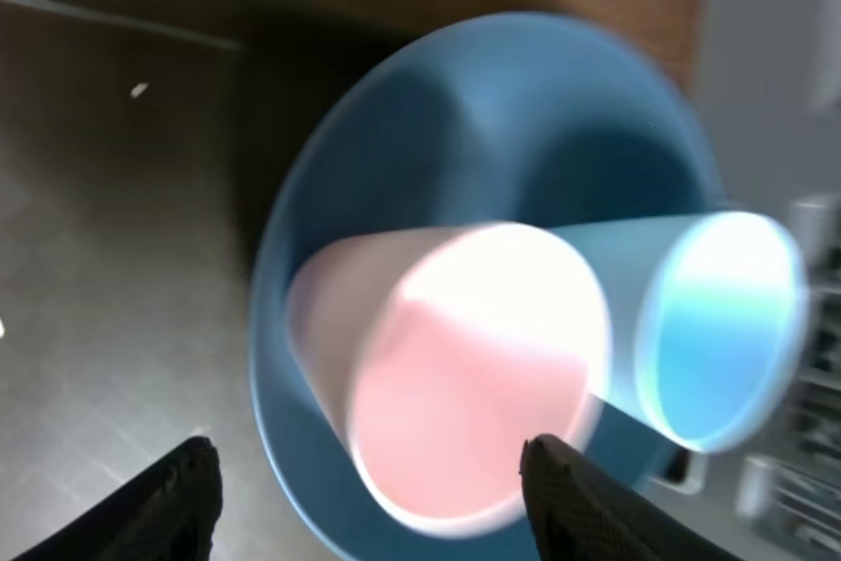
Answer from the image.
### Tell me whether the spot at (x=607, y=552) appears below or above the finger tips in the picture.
Below

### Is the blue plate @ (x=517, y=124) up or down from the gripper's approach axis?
Up

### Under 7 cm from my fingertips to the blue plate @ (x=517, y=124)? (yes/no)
No

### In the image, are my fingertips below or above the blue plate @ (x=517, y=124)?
Below

